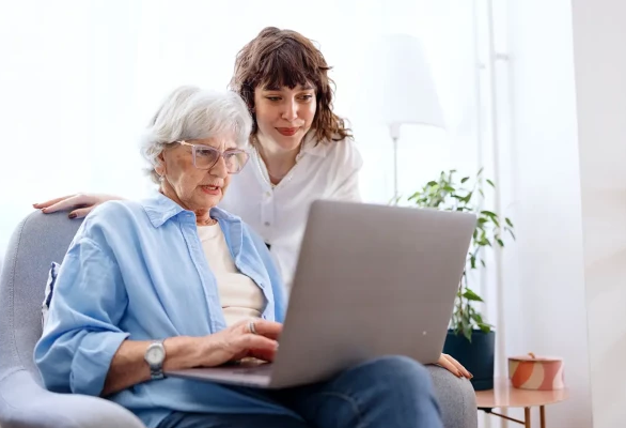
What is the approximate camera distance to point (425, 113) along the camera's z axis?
2300 millimetres

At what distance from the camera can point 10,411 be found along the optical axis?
1.13 m

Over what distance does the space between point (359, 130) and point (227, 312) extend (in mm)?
1342

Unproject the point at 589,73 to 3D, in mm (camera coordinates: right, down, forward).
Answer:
(818, -416, 2176)

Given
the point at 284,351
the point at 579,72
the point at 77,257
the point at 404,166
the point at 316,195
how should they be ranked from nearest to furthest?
the point at 284,351, the point at 77,257, the point at 316,195, the point at 579,72, the point at 404,166

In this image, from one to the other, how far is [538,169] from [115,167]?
1300 mm

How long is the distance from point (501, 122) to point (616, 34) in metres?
0.46

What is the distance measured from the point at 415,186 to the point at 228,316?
4.96 feet

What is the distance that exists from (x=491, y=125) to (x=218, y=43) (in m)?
0.95

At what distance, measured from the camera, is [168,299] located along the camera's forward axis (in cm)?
126

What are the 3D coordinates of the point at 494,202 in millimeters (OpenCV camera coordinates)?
(609, -38, 2465)

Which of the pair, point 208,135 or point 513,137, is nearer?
point 208,135

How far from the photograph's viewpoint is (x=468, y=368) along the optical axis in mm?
2044

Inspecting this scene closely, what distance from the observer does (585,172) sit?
2131mm

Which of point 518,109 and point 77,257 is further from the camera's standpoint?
point 518,109

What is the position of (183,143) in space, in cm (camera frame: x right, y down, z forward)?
(-25, -14, 141)

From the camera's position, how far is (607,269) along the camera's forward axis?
212cm

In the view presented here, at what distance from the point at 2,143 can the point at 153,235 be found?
0.80 meters

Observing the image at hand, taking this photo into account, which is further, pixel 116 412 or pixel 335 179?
pixel 335 179

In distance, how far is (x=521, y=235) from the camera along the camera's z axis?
2402 mm

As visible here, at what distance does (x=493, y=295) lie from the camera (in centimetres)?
249

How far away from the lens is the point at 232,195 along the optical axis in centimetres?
179

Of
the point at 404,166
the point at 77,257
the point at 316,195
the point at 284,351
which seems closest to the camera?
the point at 284,351
